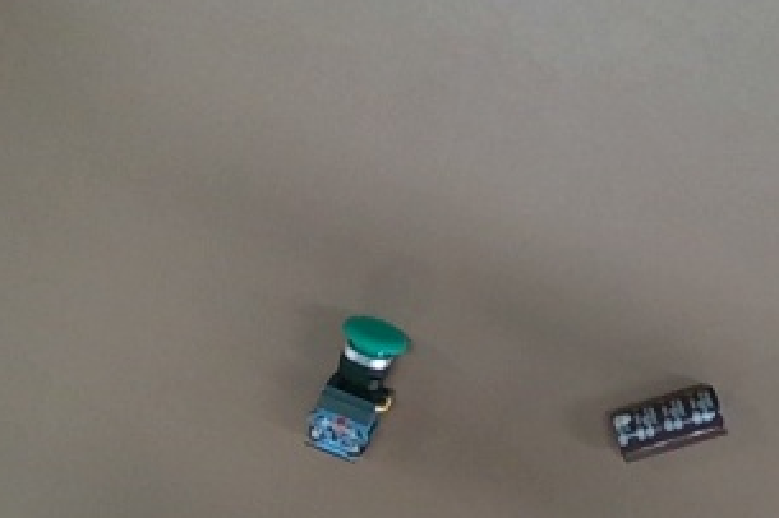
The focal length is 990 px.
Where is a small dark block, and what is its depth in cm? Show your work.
Location: (673, 419)
Edge pixels: (613, 438), (721, 406)
Span in the image = √((721 - 613)² + (438 - 406)²) = 113 px
Physical span ≈ 6.4 cm
Distance = focal length × physical span / span in the image = 990 × 6.4 / 113 = 56.1 cm
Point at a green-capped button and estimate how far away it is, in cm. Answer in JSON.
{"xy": [358, 386], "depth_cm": 57.4}
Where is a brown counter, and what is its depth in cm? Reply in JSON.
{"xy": [683, 31], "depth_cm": 54.6}
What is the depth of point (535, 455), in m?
0.60
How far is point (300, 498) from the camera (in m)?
0.61
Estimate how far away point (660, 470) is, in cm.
59.4
